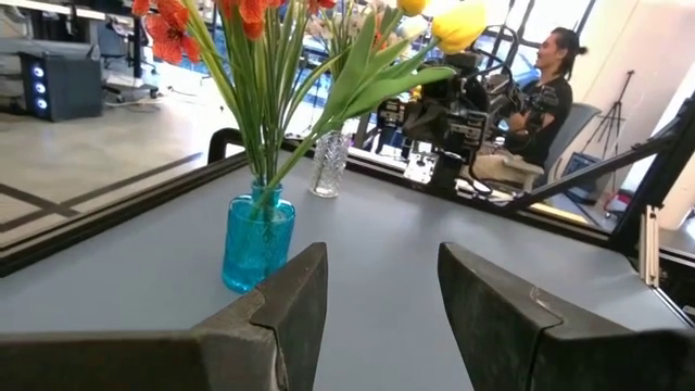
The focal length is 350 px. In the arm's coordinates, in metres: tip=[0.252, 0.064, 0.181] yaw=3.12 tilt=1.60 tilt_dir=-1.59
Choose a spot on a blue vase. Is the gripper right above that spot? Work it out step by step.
Blue vase: pixel (258, 241)
Where the gripper would land: below the image
Gap right in the image ≈ -0.073 m
Gap up in the image ≈ 0.202 m
Image right, in the arm's axes = (cos(yaw), sin(yaw)) = (cos(3.12), sin(3.12)) = (-1.000, 0.022)
Image up, in the arm's axes = (-sin(yaw), cos(yaw)) = (-0.022, -1.000)
Move = gap right × image right + gap up × image up = -0.073 × (-1.000, 0.022) + 0.202 × (-0.022, -1.000) = (0.069, -0.204) m
Goal = tip + move = (0.252, 0.064) + (0.069, -0.204) = (0.321, -0.140) m
Length of the move = √(0.069² + (-0.204)²) = 0.215 m
Lined up (within 0.02 m)? 0.215 ≥ 0.02, so no
